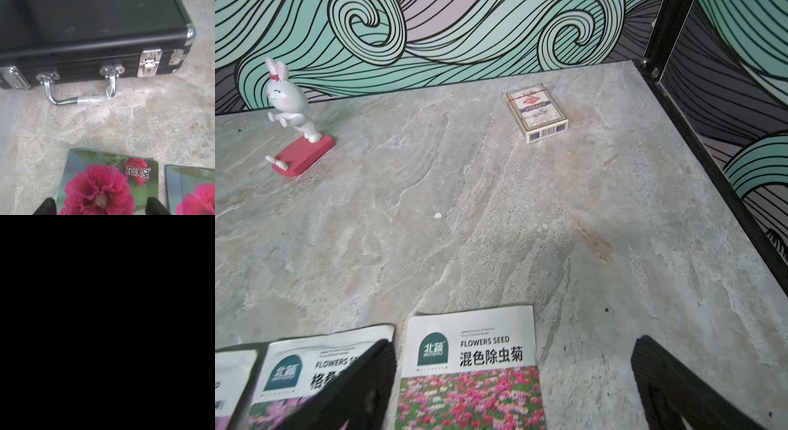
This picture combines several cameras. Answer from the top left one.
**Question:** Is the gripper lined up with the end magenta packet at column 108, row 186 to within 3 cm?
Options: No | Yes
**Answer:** No

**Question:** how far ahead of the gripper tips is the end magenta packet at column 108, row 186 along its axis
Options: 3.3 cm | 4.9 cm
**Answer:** 4.9 cm

